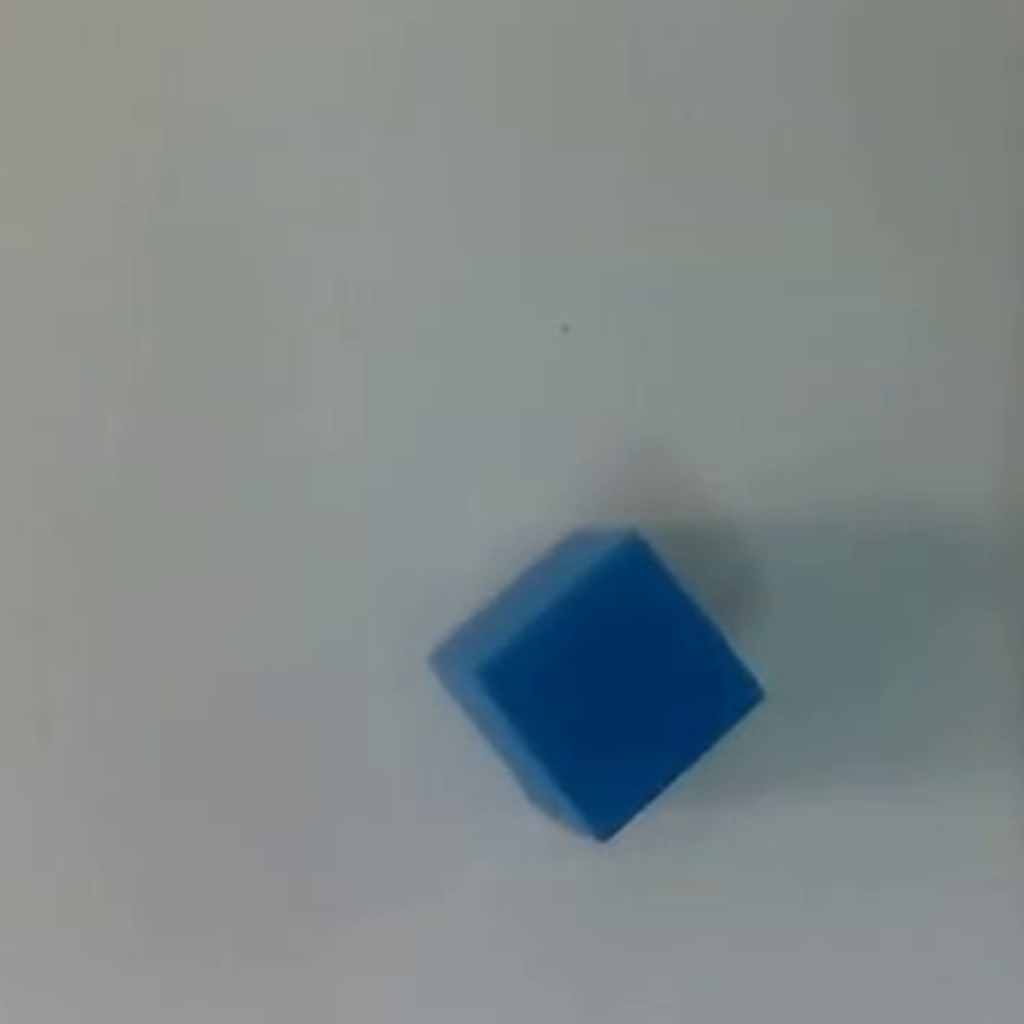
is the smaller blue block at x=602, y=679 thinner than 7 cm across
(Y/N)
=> Y
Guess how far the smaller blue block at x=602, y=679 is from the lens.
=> 26.4 cm
